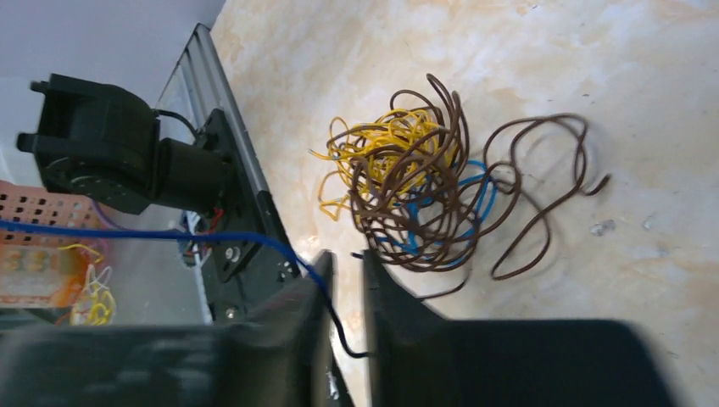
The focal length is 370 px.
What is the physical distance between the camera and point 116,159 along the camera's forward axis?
26.4 centimetres

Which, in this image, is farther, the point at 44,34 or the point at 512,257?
the point at 44,34

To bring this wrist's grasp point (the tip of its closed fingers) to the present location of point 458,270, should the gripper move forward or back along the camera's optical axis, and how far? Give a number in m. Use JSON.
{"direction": "forward", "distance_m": 0.039}

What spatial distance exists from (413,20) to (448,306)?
0.184 metres

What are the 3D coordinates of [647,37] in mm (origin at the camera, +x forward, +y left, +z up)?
(150, -119, 70)

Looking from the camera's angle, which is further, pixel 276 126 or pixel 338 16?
pixel 276 126

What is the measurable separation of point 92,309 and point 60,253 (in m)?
0.132

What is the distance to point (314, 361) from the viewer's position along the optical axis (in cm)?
7.0

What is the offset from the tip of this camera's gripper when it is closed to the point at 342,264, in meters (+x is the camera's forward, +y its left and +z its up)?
(0.096, 0.007, -0.019)

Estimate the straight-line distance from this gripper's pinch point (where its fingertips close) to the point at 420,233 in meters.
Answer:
0.056

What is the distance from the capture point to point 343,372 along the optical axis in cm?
22.8

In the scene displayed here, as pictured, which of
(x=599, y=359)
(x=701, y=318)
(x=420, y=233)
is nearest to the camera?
(x=599, y=359)

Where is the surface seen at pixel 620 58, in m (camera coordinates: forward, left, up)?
(0.155, -0.112, 0.064)

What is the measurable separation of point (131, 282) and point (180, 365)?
572 millimetres

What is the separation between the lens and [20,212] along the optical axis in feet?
1.924

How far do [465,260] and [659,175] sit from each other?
3.41 inches

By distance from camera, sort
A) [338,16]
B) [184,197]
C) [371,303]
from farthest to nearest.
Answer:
[184,197] → [338,16] → [371,303]

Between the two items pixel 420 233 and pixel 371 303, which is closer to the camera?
pixel 371 303

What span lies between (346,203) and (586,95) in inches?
5.98

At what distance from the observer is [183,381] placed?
3.0cm

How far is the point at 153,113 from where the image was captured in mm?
320

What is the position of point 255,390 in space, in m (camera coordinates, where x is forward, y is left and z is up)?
(0.042, 0.012, -0.021)

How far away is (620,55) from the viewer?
156 millimetres

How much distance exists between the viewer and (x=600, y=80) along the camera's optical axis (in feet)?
0.522

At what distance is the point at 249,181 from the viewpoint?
0.347 metres

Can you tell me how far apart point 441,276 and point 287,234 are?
0.471 ft

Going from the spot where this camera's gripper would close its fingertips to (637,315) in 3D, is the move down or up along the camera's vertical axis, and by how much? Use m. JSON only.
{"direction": "down", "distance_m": 0.020}
